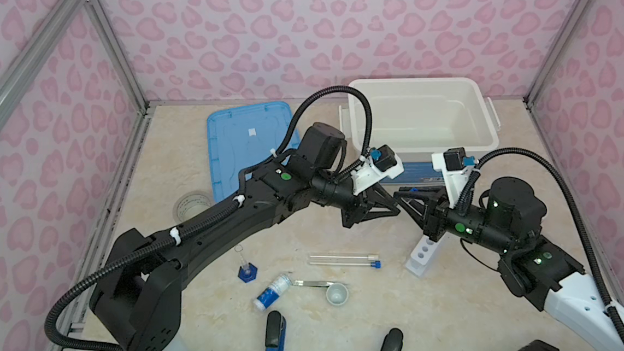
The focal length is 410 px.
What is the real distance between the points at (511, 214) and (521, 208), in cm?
2.2
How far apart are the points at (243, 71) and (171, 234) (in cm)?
77.2
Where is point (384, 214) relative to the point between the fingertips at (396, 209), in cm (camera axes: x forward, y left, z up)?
-1.2, 2.3, -0.7
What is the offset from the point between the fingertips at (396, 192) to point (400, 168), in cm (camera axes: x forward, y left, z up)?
-6.4, 0.6, 4.8
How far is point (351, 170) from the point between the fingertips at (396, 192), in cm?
13.0
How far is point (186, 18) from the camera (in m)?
1.05
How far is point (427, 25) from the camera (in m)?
1.07
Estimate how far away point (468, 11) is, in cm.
103.9
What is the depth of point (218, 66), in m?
1.17
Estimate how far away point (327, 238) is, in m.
0.95
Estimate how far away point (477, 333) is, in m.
0.82
